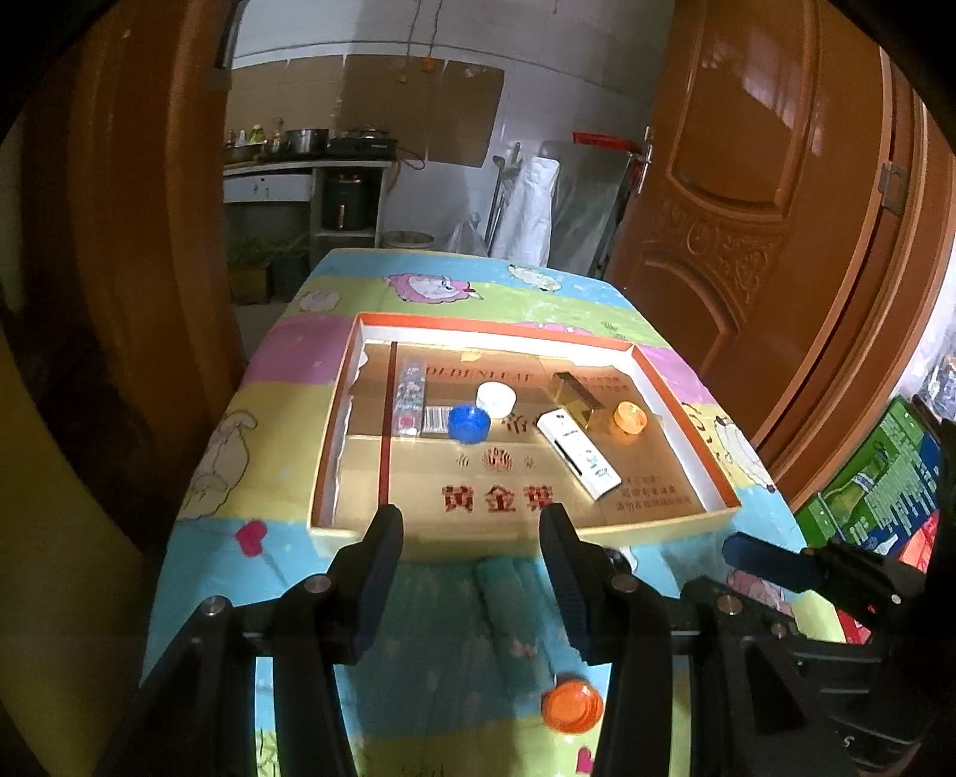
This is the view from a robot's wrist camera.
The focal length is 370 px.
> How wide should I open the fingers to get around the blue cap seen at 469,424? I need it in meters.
0.030 m
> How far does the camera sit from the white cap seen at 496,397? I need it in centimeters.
28.4 cm
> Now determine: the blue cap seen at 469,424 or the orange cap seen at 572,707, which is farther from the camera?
the blue cap
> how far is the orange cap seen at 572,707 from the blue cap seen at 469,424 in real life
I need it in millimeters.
191 mm
